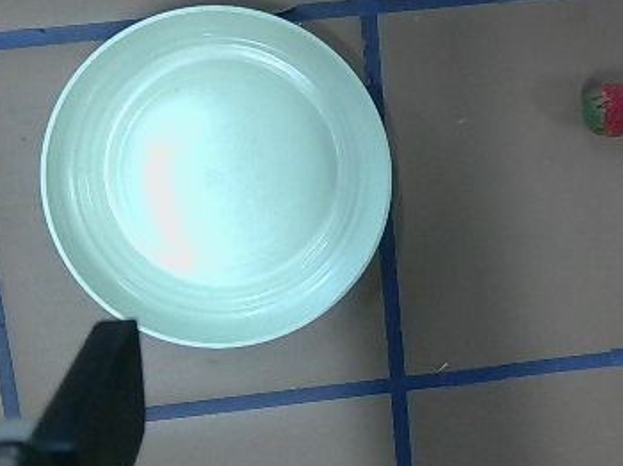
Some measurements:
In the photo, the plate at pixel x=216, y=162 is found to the left of the gripper.
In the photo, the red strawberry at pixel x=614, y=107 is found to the right of the gripper.
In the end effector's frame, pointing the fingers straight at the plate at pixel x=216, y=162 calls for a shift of 8.6 centimetres to the left and 4.7 centimetres down.
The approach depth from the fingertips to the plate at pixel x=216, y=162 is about 32.2 centimetres.
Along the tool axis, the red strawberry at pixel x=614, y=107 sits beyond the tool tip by 32.3 centimetres.
